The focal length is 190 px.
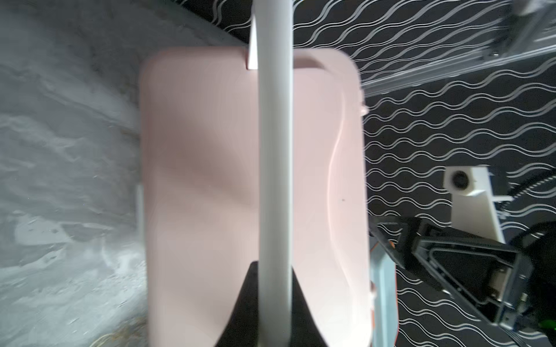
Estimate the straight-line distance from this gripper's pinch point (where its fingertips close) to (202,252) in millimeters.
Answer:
51

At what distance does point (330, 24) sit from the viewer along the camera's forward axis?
348mm

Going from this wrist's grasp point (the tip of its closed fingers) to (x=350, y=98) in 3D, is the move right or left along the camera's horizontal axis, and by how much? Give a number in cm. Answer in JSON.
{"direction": "right", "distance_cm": 5.6}

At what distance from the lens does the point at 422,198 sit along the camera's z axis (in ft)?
1.802

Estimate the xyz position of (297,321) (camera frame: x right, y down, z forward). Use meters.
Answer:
(0.007, 0.046, 0.061)

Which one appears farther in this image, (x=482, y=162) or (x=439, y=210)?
(x=439, y=210)

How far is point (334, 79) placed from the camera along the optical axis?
0.141 m

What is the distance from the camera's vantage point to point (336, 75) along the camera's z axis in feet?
0.465

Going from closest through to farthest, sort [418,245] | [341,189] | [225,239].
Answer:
[225,239] → [341,189] → [418,245]

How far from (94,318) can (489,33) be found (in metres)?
0.752

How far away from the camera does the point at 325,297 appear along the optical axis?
0.146m

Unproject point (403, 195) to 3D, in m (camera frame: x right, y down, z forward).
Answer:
(0.387, 0.086, 0.578)

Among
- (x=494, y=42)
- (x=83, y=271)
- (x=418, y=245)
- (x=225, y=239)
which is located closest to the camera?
(x=225, y=239)

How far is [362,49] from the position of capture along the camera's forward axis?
434mm

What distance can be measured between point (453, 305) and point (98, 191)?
0.777 m

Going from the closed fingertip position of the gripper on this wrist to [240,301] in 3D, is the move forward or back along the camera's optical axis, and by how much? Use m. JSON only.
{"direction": "back", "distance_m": 0.033}

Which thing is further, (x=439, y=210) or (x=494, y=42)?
(x=439, y=210)

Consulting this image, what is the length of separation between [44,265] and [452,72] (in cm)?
77.7

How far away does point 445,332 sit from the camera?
51.4 centimetres

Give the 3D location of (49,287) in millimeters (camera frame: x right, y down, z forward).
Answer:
(-182, 93, 157)

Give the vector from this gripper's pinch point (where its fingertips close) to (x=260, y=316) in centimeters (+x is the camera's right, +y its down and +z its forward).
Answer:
(-0.4, -0.5, -3.3)

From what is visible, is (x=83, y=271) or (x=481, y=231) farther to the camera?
(x=481, y=231)

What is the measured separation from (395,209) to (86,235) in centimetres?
68.4

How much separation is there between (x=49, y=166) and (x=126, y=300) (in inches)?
5.35

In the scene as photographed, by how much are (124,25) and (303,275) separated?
0.283 metres

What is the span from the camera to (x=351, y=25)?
0.354 meters

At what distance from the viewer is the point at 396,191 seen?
1.938 ft
